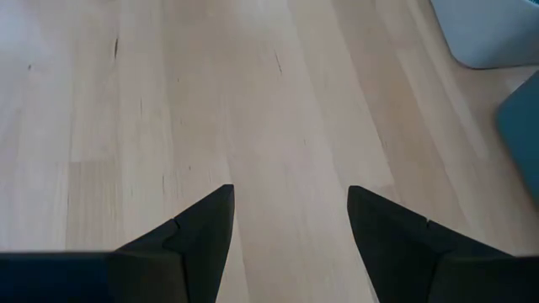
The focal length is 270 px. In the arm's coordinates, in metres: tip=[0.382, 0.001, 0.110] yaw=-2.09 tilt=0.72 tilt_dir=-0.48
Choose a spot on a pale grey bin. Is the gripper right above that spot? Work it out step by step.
Pale grey bin: pixel (489, 26)
Going straight down, the gripper lands at: (286, 225)
Error right in the picture ≈ 0.176 m
Error up in the picture ≈ 0.161 m
Picture right, in the arm's axes = (cos(yaw), sin(yaw)) = (cos(-2.09), sin(-2.09)) = (-0.496, -0.868)
Picture up, in the arm's axes = (-sin(yaw), cos(yaw)) = (0.868, -0.496)
Move = error right × picture right + error up × picture up = 0.176 × (-0.496, -0.868) + 0.161 × (0.868, -0.496) = (0.052, -0.233) m
Target = tip + move = (0.382, 0.001) + (0.052, -0.233) = (0.434, -0.232) m
Length of the move = √(0.052² + (-0.233)²) = 0.239 m
Lined up (within 0.02 m)? 0.239 ≥ 0.02, so no
